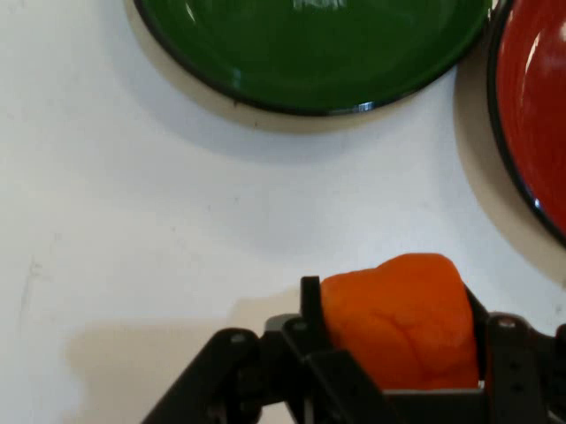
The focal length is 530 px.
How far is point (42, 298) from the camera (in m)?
0.302
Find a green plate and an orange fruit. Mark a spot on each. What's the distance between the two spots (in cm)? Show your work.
Green plate: pixel (309, 53), depth ≈ 32.7 cm
Orange fruit: pixel (402, 321), depth ≈ 14.2 cm
Gap across the image ≈ 12.7 cm
Depth gap = 32.7 - 14.2 = 18.5 cm
Straight-line distance = sqrt(gap across the image^2 + depth gap^2) = sqrt(12.7^2 + 18.5^2) = 22.4 cm
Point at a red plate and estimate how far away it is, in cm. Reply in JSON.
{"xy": [531, 116], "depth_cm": 30.7}
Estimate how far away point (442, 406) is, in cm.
10.7
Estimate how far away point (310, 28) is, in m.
0.333
